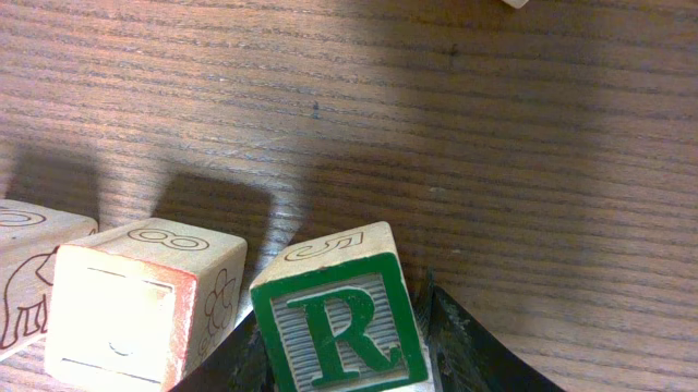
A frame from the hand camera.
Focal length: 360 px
> A mislabeled point sits on the cube at (37,228) although it was supposed to mark the block at (331,299). Is the mistake an offset to the left or right?
left
> Which direction, right or left, must x grow across the image so that the block at (331,299) gets a smaller x than the cube at (37,228)?
left
